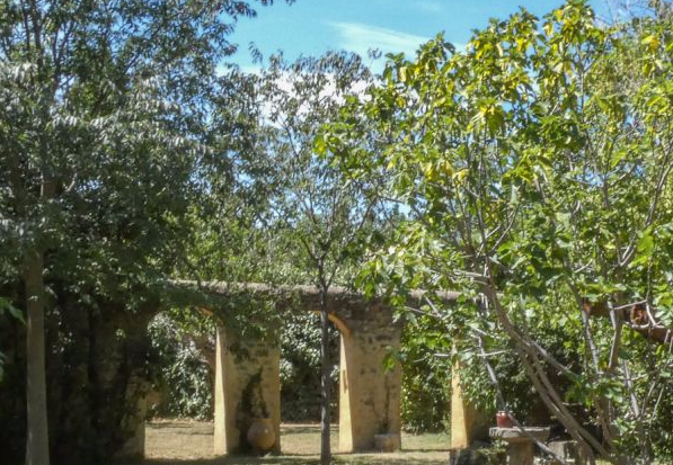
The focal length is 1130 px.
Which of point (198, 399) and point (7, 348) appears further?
point (198, 399)

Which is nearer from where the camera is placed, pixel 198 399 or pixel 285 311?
pixel 285 311

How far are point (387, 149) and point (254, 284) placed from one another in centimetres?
723

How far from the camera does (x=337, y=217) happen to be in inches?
653

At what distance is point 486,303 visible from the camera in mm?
11738

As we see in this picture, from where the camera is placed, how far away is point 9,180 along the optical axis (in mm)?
13268

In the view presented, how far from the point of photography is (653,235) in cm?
993

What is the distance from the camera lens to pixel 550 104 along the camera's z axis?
34.0 feet

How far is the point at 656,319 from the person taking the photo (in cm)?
1072

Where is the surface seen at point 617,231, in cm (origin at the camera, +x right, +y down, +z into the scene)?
(266, -1, 1052)

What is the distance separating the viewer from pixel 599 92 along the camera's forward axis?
33.9 feet

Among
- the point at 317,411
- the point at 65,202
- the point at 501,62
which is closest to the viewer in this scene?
the point at 501,62

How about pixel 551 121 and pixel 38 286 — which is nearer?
pixel 551 121

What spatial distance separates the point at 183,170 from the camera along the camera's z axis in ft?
40.8

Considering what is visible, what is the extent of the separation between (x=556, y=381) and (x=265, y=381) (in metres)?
4.94

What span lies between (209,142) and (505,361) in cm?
589

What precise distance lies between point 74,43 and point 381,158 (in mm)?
4528

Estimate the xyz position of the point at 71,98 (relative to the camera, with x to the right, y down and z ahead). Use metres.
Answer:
(-3.09, -1.57, 13.35)

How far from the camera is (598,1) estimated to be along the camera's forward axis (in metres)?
14.7

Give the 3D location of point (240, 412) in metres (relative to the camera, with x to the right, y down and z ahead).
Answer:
(-1.56, 2.96, 18.65)

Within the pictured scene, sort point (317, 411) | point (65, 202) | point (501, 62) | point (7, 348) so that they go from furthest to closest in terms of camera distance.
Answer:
point (317, 411)
point (7, 348)
point (65, 202)
point (501, 62)

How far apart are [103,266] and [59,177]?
1294 mm

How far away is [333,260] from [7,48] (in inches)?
249
